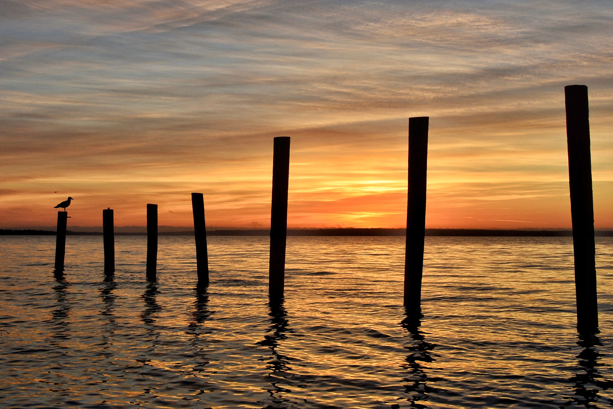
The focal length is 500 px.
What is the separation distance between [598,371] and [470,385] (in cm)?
211

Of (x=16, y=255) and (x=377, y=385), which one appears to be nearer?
(x=377, y=385)

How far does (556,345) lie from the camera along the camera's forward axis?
8616 millimetres

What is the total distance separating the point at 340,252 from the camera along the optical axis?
52735mm

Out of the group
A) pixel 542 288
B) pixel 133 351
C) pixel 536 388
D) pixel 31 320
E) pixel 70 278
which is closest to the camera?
pixel 536 388

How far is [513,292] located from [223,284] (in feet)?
32.4

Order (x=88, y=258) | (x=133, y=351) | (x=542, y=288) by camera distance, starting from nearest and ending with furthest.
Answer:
(x=133, y=351)
(x=542, y=288)
(x=88, y=258)

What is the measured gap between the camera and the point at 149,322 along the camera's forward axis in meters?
10.8

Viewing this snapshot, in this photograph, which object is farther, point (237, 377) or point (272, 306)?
point (272, 306)

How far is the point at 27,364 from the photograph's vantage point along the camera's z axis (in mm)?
7490

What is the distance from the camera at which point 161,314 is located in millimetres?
11956

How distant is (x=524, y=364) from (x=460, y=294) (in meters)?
7.96

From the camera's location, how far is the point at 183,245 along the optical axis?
7506cm

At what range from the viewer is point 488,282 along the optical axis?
1880cm

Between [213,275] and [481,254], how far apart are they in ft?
95.7

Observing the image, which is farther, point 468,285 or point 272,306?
point 468,285

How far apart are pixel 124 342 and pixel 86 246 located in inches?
2502

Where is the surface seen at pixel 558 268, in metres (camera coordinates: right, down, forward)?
(12.76, 3.23, 25.42)

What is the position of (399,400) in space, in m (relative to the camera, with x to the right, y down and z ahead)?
(1.10, 2.33, 5.97)

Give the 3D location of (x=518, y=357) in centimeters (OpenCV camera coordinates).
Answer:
(331, 240, 785)

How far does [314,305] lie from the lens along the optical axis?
43.6 ft

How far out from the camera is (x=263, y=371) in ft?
23.3

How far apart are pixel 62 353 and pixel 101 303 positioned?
5.86m
